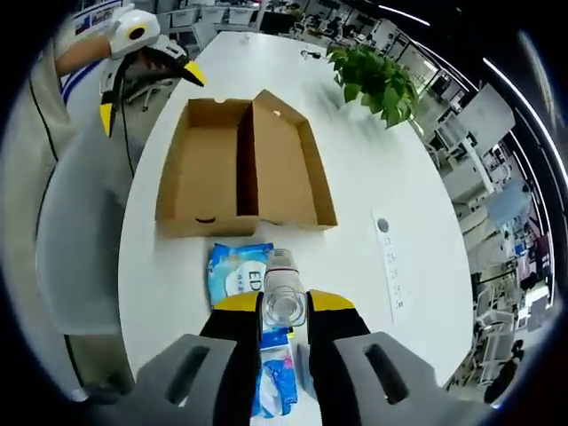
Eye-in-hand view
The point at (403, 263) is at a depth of 40.2 cm.
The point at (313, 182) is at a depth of 39.8 cm.
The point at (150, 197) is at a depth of 30.8 cm.
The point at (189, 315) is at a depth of 24.6 cm.
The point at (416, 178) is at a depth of 58.7 cm.
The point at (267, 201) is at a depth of 28.3 cm.
